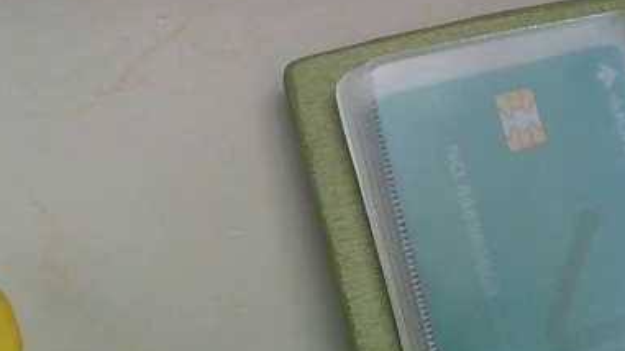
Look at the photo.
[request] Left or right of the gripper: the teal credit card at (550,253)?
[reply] Hmm, right.
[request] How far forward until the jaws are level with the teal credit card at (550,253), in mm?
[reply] Roughly 24 mm ahead of the tips.
